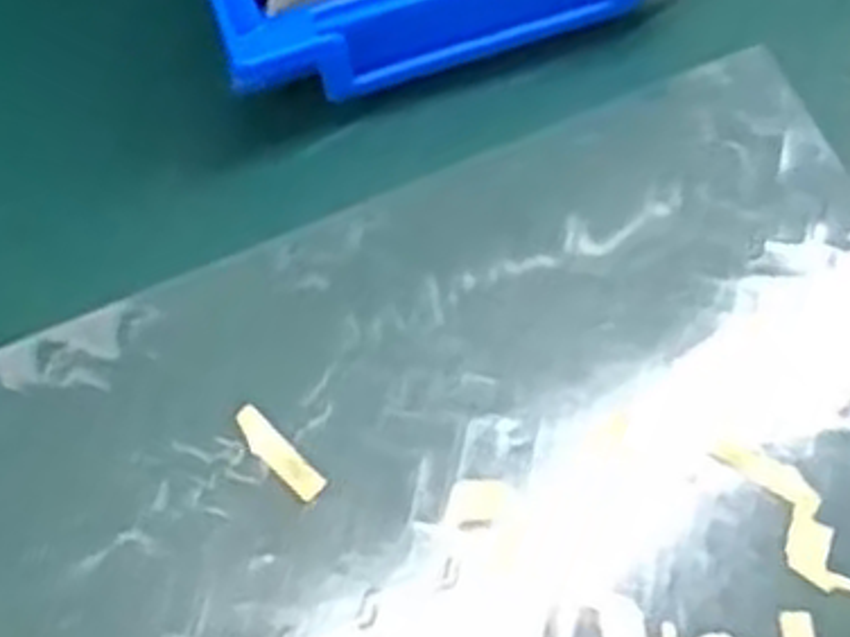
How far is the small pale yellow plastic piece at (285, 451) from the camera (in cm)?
28.3
